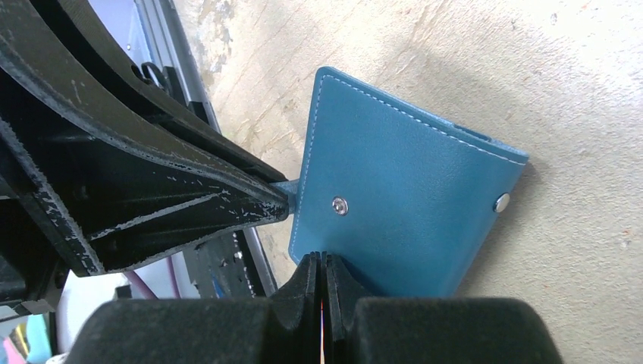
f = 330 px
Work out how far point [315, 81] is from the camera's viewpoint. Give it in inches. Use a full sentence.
From the look of it, point [315, 81] is 5.0 inches from the camera.
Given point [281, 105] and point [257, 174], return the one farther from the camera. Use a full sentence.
Of point [281, 105] and point [257, 174], the one farther from the camera is point [281, 105].
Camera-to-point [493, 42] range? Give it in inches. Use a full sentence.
Point [493, 42] appears at a camera distance of 4.4 inches.
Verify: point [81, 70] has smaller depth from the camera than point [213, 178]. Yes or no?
yes
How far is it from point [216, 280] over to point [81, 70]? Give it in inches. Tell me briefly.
Straight-line distance, point [216, 280] to point [81, 70]: 9.8 inches.
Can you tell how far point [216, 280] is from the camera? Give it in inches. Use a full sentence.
Measured from the camera, point [216, 280] is 12.1 inches away.
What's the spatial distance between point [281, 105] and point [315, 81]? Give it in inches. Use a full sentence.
Point [281, 105] and point [315, 81] sit about 3.5 inches from each other.
